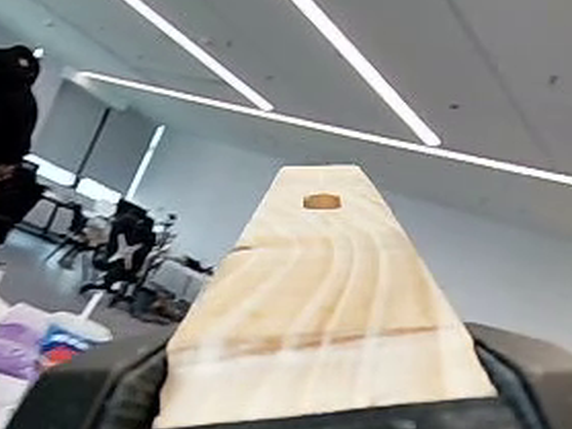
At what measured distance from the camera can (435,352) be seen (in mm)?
75

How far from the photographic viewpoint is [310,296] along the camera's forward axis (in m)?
0.089

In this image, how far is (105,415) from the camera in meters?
0.064

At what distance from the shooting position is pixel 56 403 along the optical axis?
0.066 m

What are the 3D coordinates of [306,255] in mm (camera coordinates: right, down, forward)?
(3, 7, 100)

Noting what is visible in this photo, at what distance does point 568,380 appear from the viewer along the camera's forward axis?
65 millimetres

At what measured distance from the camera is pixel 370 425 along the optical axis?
6.2 cm

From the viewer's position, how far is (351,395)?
0.220ft

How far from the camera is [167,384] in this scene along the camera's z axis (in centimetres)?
7.3

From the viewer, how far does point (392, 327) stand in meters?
0.080
